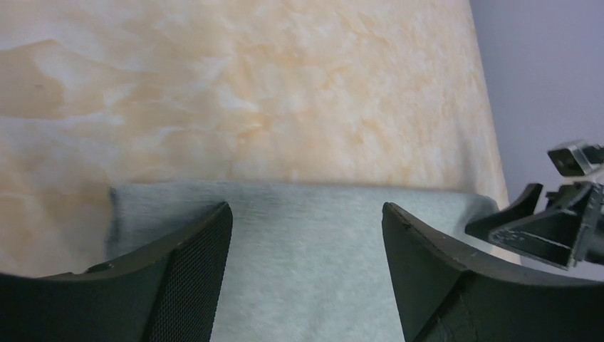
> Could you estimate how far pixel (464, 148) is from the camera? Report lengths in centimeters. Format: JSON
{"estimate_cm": 44.7}
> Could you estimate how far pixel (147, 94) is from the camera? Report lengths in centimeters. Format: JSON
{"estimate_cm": 14.0}
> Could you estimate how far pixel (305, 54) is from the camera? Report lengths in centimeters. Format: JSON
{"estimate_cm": 21.9}
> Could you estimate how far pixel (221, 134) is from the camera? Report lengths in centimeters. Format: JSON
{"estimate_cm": 16.6}
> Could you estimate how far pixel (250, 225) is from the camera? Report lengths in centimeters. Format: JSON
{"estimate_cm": 16.8}
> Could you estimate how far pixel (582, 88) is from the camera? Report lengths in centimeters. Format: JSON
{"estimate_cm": 52.4}
